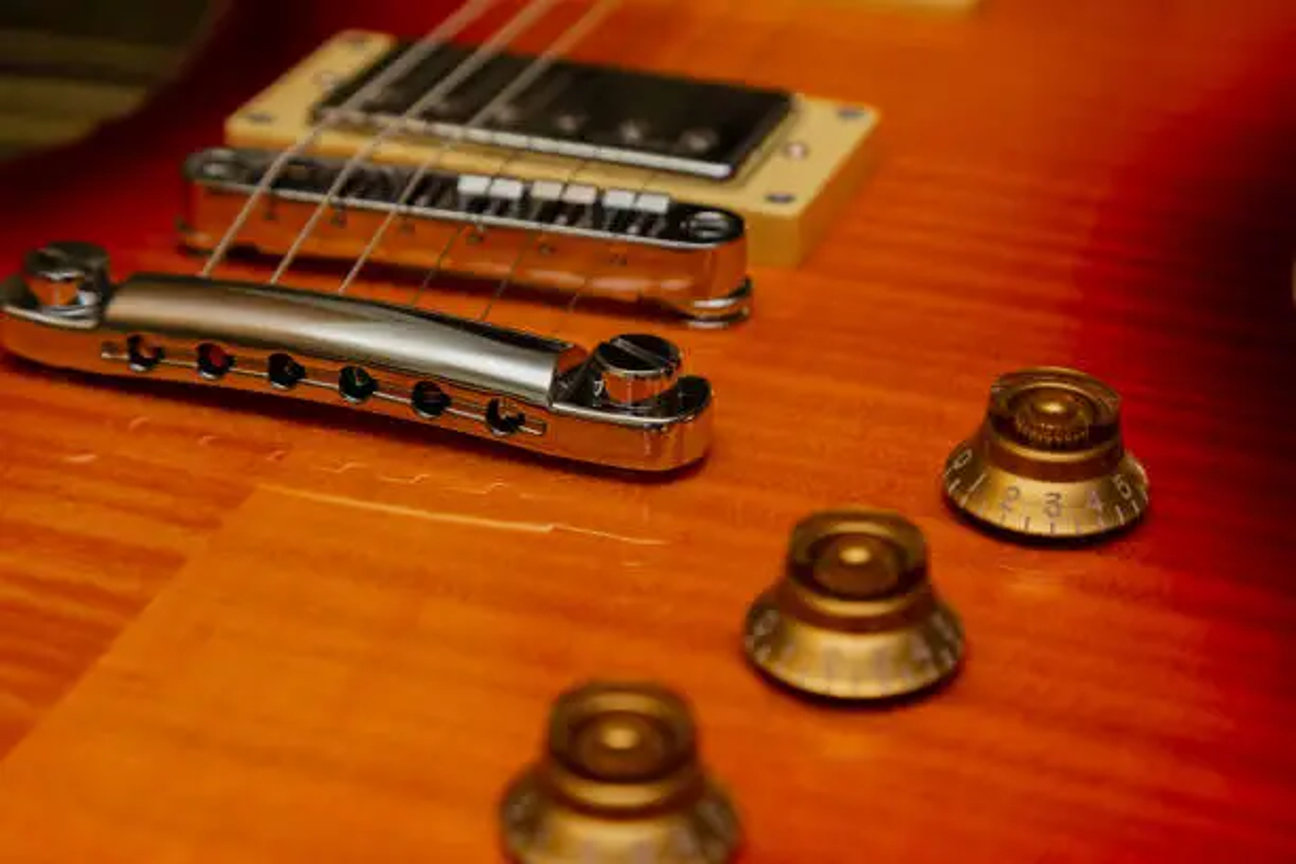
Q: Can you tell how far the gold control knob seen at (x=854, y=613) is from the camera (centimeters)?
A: 39.1cm
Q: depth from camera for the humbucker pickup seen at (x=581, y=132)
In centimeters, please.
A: 50.9cm
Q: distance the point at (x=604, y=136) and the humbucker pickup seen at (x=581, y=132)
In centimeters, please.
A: 0.4cm
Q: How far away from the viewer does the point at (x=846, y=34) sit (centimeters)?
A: 58.8cm
